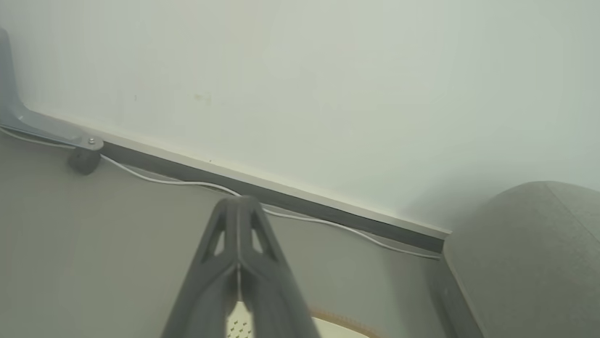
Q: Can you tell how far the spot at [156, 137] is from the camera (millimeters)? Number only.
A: 744
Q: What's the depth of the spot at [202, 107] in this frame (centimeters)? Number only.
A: 71.0
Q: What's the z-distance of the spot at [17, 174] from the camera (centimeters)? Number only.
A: 62.0
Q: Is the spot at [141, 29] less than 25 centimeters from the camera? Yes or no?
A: No.
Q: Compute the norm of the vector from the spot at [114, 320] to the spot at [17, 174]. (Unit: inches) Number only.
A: 14.9
